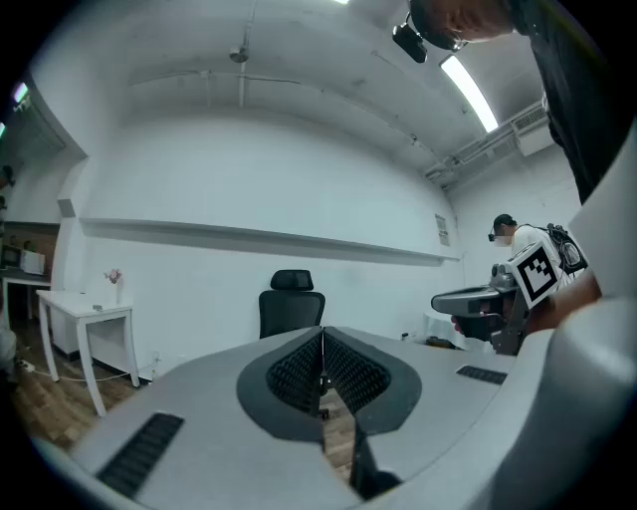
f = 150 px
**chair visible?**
Yes

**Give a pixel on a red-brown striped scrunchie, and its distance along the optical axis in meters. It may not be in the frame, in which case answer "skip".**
skip

